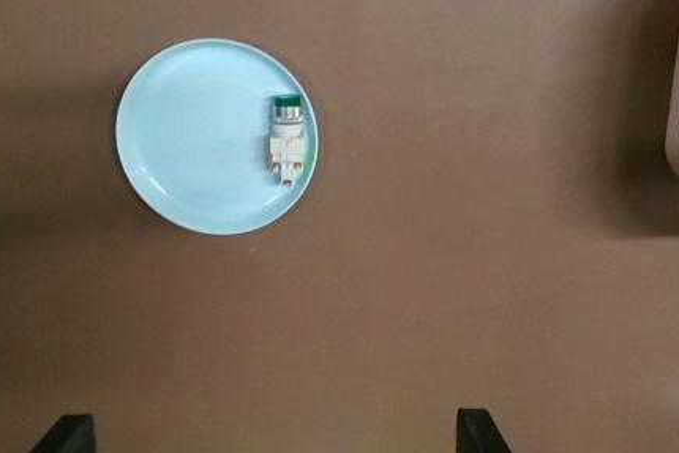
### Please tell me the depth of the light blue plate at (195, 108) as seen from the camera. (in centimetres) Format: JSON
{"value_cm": 56.2}

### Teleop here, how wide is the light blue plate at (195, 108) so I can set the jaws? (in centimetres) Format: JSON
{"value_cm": 18.3}

